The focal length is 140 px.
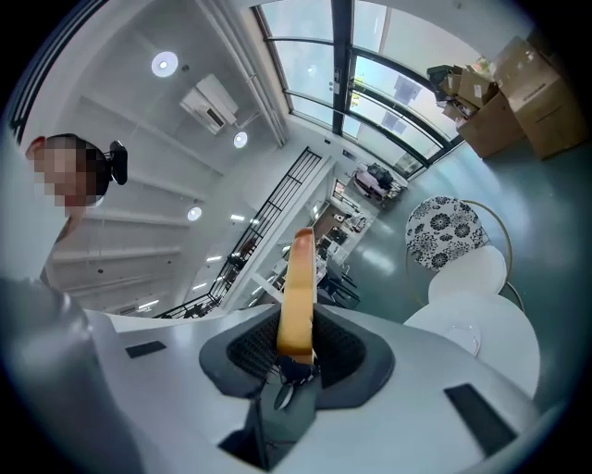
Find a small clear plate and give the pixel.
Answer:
(461, 338)

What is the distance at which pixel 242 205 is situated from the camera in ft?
18.836

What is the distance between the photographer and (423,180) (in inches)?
96.25

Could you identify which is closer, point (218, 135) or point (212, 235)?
point (218, 135)

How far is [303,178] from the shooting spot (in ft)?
16.762

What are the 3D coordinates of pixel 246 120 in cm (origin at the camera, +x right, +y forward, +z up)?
(-162.4, 364.1, 373.5)

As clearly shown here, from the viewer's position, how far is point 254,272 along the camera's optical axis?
5222mm

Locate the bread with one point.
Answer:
(299, 294)

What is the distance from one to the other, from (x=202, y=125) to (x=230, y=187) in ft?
8.784

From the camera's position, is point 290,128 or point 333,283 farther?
point 290,128

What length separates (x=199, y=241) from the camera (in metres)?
5.815

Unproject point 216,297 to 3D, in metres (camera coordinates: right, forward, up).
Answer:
(-3.878, 5.967, -2.989)

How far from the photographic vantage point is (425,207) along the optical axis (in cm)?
56.0

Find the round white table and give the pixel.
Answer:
(496,356)

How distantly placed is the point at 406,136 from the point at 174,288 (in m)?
11.166

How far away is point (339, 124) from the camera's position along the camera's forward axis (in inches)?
128.05

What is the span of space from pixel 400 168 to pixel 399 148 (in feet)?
2.378

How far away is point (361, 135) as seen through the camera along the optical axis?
124.82 inches

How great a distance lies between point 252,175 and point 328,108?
12.338 ft

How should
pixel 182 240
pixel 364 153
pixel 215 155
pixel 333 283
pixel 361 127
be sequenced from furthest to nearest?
1. pixel 182 240
2. pixel 215 155
3. pixel 364 153
4. pixel 361 127
5. pixel 333 283
